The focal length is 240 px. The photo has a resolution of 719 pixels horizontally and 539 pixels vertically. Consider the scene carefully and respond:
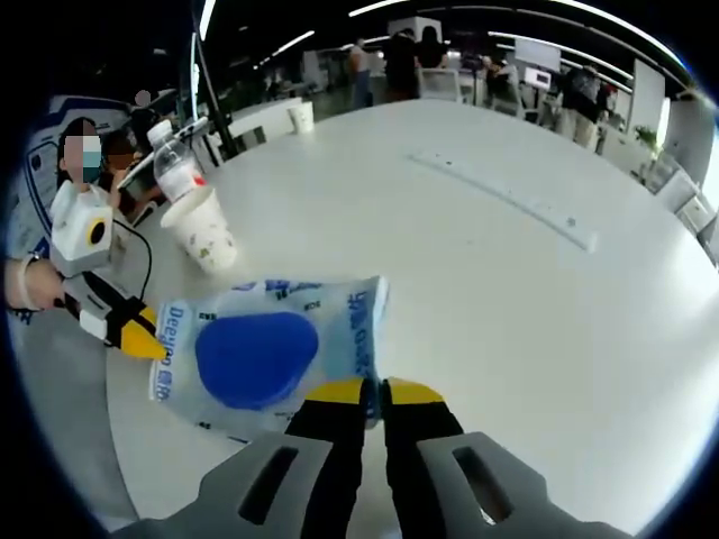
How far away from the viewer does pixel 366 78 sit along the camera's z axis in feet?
8.88

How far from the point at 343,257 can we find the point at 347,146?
1.004 feet

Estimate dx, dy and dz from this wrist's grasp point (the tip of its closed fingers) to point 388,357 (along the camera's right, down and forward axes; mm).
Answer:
(0, -1, 21)

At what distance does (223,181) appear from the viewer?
0.41 m

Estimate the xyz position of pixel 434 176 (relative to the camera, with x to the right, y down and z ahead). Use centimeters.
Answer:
(8.7, -13.2, 29.6)

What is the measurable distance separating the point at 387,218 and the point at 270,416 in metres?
0.21

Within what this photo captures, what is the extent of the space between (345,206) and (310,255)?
0.273ft

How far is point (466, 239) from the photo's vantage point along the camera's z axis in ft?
0.69

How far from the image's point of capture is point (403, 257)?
20.5 cm

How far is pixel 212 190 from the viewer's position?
18.5 centimetres

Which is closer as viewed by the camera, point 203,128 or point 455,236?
point 455,236

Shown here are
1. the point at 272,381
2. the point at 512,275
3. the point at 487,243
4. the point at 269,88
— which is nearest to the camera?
the point at 272,381

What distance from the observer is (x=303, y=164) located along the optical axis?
1.243 feet

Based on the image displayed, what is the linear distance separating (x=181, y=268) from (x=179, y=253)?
0.05 m

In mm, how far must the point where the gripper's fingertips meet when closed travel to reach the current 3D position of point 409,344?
31

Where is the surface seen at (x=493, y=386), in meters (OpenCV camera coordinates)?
(0.079, 0.072, 0.125)

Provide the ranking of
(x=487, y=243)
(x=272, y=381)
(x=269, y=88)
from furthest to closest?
1. (x=269, y=88)
2. (x=487, y=243)
3. (x=272, y=381)

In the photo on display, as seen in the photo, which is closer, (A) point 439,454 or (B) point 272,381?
(A) point 439,454

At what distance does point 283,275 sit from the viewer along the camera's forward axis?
8.17 inches

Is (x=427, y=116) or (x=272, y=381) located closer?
(x=272, y=381)

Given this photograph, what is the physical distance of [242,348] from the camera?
15.1cm

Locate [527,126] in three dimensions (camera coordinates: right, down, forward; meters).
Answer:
(0.488, -0.459, 0.511)

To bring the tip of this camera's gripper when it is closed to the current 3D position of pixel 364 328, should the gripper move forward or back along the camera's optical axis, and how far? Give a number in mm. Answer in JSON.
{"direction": "forward", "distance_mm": 23}

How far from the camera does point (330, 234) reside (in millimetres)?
238

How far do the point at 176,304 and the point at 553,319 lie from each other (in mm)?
331

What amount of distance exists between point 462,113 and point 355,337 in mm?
740

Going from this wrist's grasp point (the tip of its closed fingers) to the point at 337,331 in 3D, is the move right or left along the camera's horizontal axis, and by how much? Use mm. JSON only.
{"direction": "left", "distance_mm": 33}
